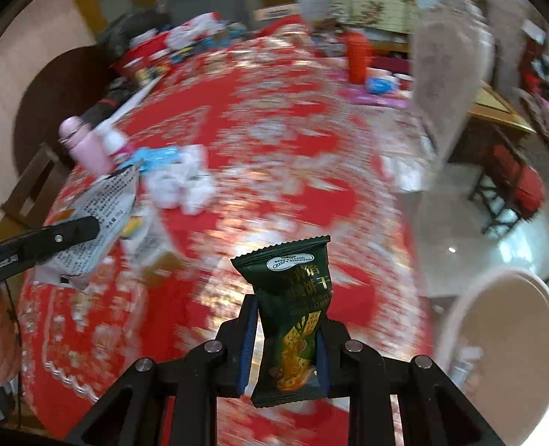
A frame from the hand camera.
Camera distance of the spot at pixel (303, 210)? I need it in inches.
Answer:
9.3 inches
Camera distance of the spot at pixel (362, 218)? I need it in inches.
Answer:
8.5 inches
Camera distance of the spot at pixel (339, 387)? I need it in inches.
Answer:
2.3 inches
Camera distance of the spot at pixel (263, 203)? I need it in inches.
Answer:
10.0 inches
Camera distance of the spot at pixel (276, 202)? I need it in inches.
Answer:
9.8 inches
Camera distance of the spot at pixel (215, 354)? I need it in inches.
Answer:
2.7 inches
